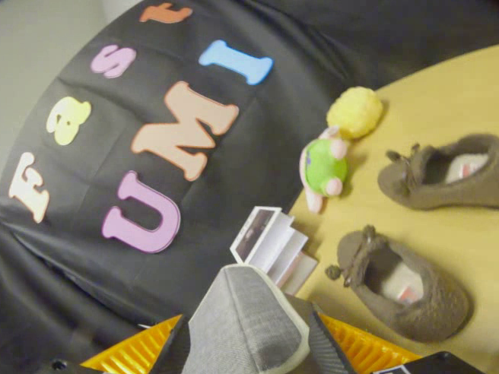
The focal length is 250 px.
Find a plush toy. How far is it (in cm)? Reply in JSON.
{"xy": [323, 169], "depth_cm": 51.5}
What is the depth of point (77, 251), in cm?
94.6
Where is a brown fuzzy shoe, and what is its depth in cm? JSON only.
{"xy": [459, 169], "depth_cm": 19.5}
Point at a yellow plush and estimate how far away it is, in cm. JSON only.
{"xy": [354, 112], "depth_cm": 51.7}
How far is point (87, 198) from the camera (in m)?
0.93
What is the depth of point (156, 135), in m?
0.90
